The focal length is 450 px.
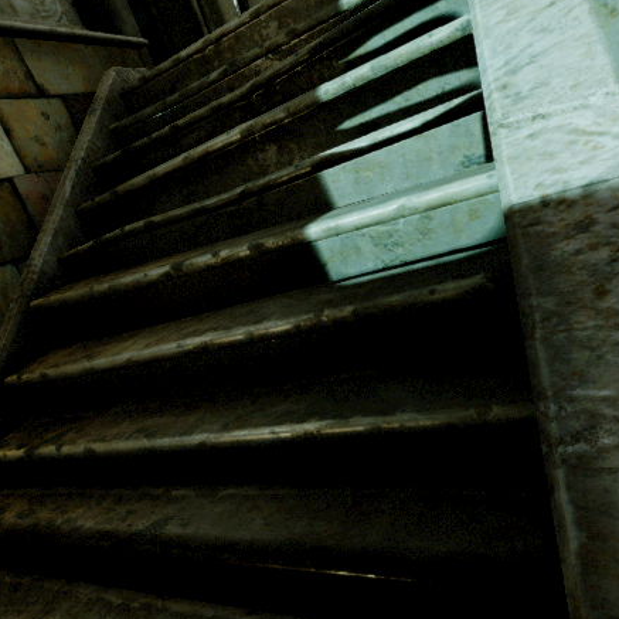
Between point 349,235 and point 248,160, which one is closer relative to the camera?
point 349,235

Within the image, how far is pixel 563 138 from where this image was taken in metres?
1.24

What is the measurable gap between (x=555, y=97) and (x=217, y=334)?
1.27 meters

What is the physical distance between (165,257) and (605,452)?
204cm

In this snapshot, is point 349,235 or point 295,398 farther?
point 349,235

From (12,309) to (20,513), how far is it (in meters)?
1.11

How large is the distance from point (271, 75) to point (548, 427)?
7.02ft

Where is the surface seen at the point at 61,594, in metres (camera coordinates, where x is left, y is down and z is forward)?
(0.95, 1.09, 1.64)

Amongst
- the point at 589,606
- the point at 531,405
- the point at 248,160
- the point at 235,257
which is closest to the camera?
the point at 589,606

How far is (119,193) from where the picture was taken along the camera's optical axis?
259 cm

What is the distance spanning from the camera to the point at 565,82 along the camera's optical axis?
132 cm

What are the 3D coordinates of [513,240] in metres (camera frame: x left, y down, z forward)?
(-0.52, -0.17, 1.18)

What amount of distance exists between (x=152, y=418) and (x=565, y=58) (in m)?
1.82

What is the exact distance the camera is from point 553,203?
1169 millimetres

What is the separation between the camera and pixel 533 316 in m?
1.06

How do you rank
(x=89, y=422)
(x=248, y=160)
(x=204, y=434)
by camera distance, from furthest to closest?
1. (x=248, y=160)
2. (x=89, y=422)
3. (x=204, y=434)

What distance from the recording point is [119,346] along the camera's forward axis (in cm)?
201

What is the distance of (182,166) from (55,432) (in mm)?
1434

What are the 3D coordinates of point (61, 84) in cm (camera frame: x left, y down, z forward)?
(167, -151, 306)

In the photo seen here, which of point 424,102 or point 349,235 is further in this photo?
point 424,102

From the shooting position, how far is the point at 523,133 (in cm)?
131

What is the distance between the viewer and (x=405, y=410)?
1.20 meters

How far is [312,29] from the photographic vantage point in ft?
8.16
